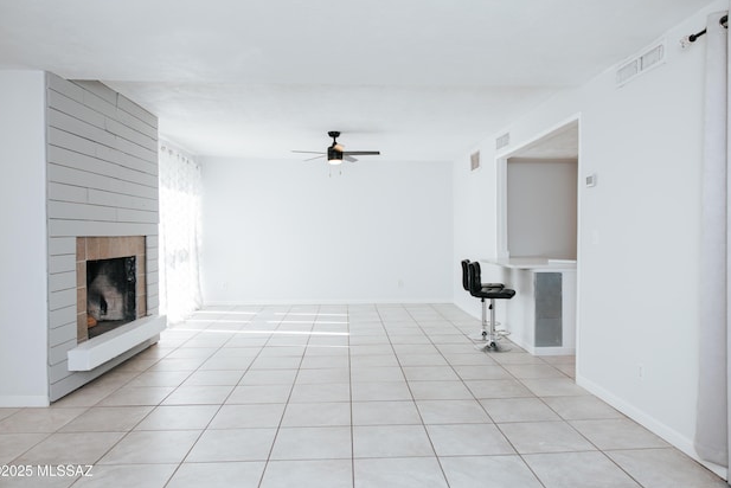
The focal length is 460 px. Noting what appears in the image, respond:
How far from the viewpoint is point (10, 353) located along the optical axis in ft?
11.7

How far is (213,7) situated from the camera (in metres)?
2.52

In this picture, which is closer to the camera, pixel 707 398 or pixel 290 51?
pixel 707 398

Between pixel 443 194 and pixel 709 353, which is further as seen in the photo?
pixel 443 194

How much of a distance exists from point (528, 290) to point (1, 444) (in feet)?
15.6

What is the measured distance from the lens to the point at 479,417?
3.29 m

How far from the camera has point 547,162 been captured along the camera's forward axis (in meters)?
7.02

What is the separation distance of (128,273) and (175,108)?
185cm

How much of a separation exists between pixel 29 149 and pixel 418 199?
628 cm

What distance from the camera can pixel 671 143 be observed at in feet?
9.33

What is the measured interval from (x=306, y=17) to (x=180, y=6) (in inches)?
26.6

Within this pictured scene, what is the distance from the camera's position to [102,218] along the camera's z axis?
423 cm

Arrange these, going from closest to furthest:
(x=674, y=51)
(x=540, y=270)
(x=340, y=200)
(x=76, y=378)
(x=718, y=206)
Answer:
(x=718, y=206), (x=674, y=51), (x=76, y=378), (x=540, y=270), (x=340, y=200)

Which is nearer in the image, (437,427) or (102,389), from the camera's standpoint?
(437,427)

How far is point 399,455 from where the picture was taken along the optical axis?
2.74m

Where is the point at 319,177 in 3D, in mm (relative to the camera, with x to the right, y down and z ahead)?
(-853, -1236, 8561)

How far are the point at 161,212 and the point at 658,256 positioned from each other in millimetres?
5742

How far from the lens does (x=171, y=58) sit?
3.26 meters

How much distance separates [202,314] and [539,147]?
567cm

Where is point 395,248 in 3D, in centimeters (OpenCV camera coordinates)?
(56, 8, 872)

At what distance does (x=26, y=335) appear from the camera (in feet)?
11.7

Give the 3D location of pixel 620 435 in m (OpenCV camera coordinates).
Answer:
(1.65, 1.24, 3.00)

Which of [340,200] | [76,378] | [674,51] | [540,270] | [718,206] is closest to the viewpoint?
[718,206]
